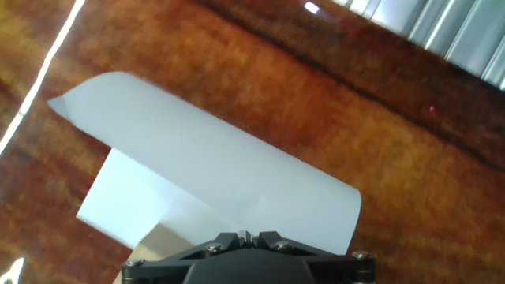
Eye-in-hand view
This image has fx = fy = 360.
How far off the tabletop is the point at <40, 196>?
~0.0 centimetres

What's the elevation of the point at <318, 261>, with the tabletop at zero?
~21.5 centimetres

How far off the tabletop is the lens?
~34.2 centimetres

